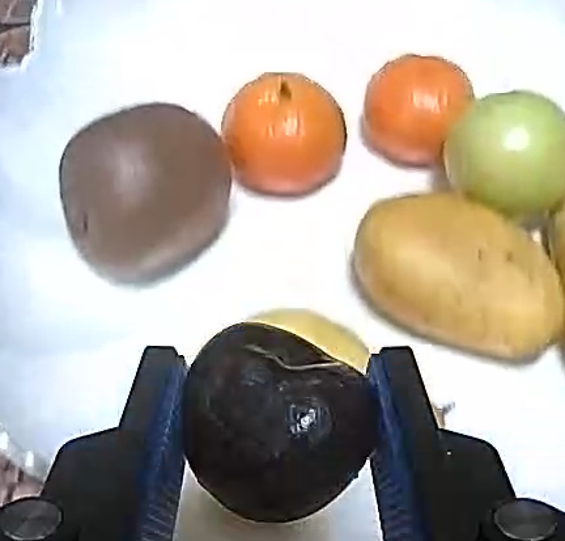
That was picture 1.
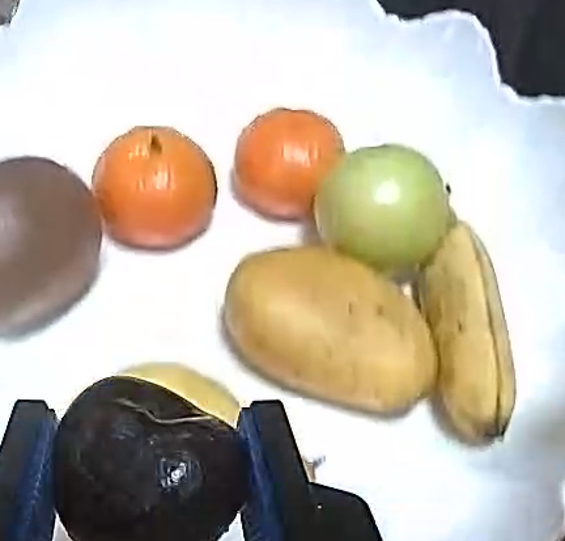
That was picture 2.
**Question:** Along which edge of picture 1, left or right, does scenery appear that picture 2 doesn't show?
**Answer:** left

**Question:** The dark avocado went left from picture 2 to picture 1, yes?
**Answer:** no

